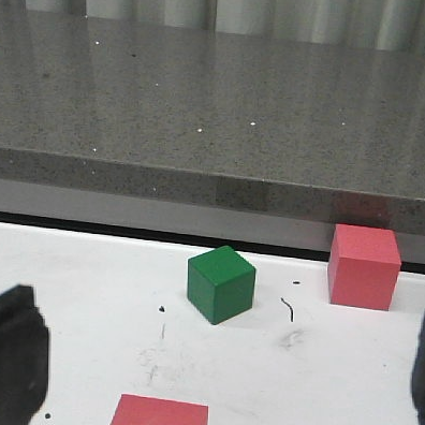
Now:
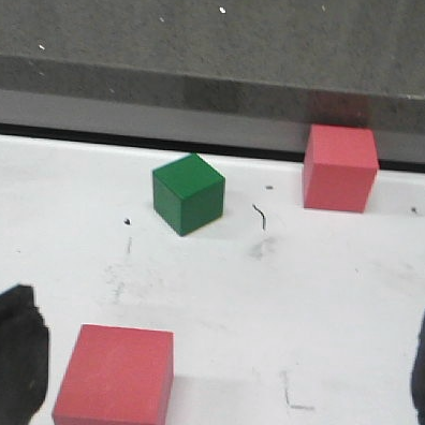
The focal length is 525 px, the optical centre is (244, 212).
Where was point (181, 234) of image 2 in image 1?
[213, 322]
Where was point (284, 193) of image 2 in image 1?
[311, 289]
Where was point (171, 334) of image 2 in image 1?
[206, 408]
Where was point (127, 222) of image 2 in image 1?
[161, 309]
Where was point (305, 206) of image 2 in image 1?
[331, 301]
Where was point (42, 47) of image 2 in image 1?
[95, 150]
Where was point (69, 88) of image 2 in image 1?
[115, 186]
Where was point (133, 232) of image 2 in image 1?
[167, 319]
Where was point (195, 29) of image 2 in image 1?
[230, 139]
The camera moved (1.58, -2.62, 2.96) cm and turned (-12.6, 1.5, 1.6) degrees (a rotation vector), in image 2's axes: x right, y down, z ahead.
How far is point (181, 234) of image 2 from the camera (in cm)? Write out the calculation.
In image 1: (213, 322)
Lens distortion: small
Corrected for the turn = (213, 322) rotated by (12.6, -1.5, -1.6) degrees = (201, 206)
Shift in y = 206 − 234 = -28 px
Pixels from centre = 206 − 212 = -6 px
Depth = (focal length × move down − pixels from centre × move ahead) / shift = (525 × (-2.62) − (-6) × 2.96) / (-28) = (-1375.5 − (-17.76)) / (-28) = -1357.74 / (-28) = 48.5 cm
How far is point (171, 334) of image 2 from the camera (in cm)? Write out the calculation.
In image 1: (206, 408)
Lens distortion: small
Corrected for the turn = (206, 408) rotated by (12.6, -1.5, -1.6) degrees = (198, 286)
Shift in y = 286 − 334 = -48 px
Pixels from centre = 286 − 212 = 74 px
Depth = (focal length × move down − pixels from centre × move ahead) / shift = (525 × (-2.62) − 74 × 2.96) / (-48) = (-1375.5 − 219.04) / (-48) = -1594.54 / (-48) = 33.2 cm
